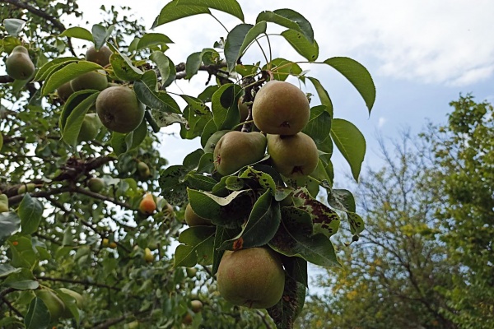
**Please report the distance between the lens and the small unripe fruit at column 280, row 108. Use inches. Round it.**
Looks like 27 in.

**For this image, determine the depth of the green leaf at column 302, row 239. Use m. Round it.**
It's roughly 0.67 m from the lens.

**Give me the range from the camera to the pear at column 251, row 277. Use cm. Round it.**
The camera is 64 cm from the pear at column 251, row 277.

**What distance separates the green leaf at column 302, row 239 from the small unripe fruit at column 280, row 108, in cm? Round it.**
It's about 13 cm.

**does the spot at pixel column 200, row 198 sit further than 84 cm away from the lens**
Nope

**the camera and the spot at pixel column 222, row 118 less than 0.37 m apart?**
Nope

